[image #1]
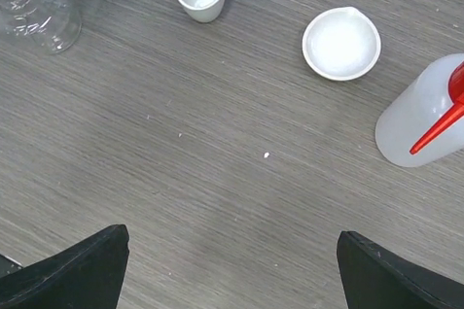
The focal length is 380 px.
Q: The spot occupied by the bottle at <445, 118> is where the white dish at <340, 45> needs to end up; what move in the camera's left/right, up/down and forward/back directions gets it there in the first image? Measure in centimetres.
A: 1.7 to the right, 9.2 down and 13.6 back
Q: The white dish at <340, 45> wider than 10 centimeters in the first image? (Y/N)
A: N
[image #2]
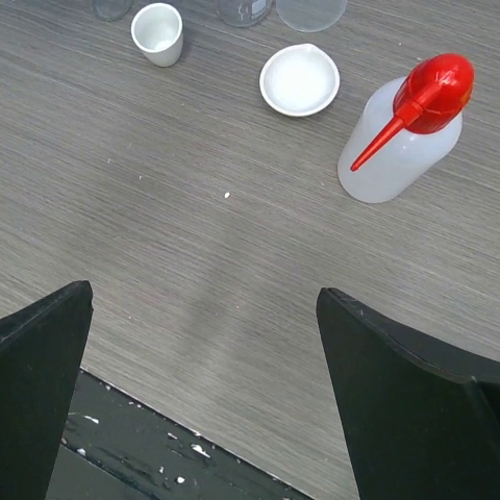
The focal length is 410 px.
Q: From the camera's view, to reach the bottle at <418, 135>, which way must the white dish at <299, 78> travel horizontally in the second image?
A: right
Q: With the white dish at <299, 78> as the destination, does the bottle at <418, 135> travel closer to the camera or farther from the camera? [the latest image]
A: farther
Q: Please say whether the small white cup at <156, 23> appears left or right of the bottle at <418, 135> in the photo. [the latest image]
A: left
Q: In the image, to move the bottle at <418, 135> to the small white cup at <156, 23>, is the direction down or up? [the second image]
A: up
